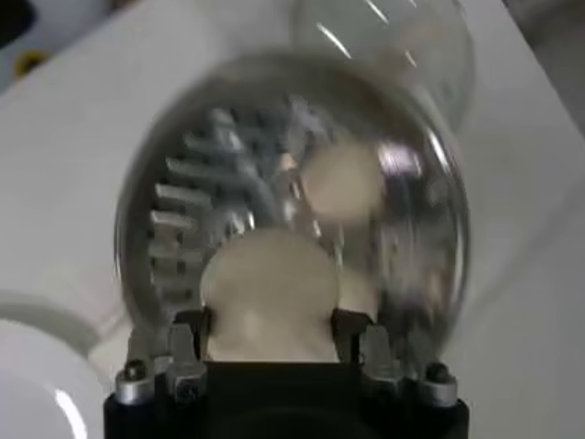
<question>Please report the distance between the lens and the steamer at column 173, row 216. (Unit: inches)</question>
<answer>about 15.2 inches</answer>
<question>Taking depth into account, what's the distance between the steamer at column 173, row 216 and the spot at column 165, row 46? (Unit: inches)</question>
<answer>about 10.2 inches</answer>
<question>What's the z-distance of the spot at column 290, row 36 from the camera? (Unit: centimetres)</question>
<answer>about 60.1 centimetres</answer>
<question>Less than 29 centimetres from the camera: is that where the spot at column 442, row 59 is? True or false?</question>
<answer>false</answer>
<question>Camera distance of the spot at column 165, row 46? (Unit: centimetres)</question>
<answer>about 53.6 centimetres</answer>
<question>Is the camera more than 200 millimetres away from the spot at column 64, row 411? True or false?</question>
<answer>true</answer>
